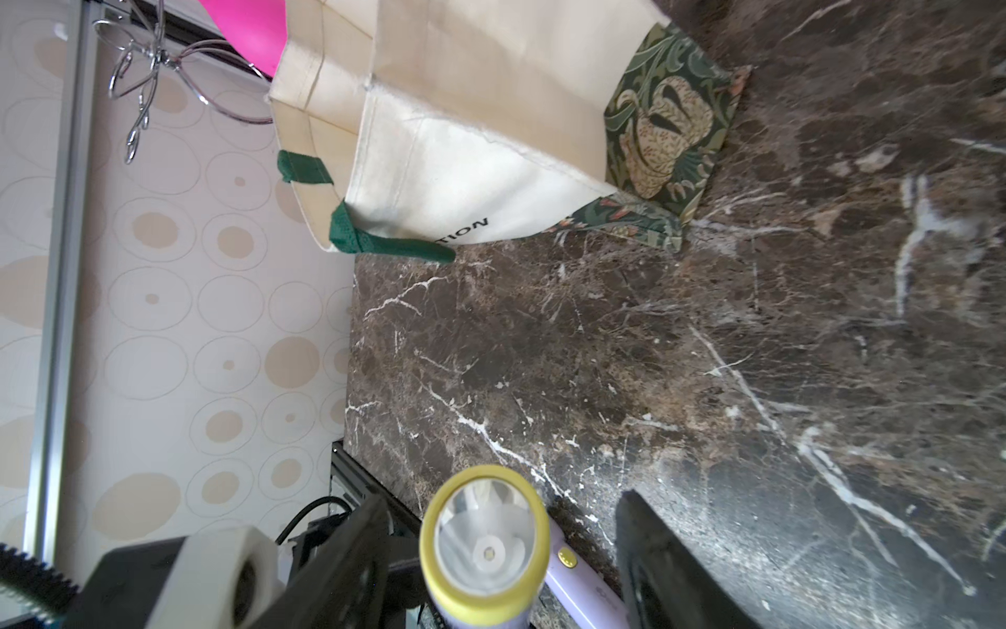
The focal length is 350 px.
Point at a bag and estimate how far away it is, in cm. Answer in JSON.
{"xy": [473, 121], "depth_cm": 16.3}
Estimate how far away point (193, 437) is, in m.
0.654
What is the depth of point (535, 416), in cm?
37.4
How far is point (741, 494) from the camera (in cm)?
23.8
